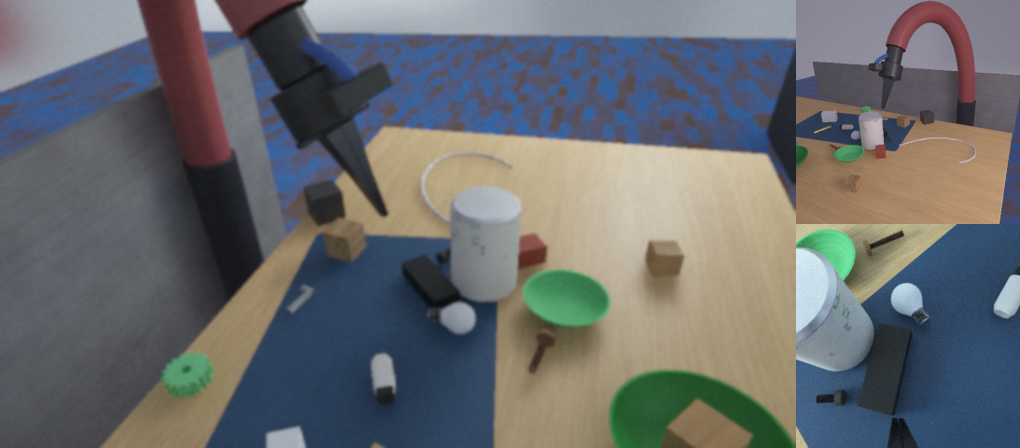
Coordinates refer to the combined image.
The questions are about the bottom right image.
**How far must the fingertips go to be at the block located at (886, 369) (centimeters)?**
About 8.5 centimeters.

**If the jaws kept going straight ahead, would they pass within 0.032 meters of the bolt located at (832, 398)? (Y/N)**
N.

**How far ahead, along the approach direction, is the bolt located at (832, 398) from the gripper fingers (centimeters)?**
About 9.2 centimeters.

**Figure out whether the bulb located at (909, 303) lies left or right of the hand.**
Right.

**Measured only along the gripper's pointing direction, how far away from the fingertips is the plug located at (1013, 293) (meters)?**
About 0.092 meters.

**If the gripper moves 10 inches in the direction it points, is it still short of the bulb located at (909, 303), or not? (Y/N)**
N.

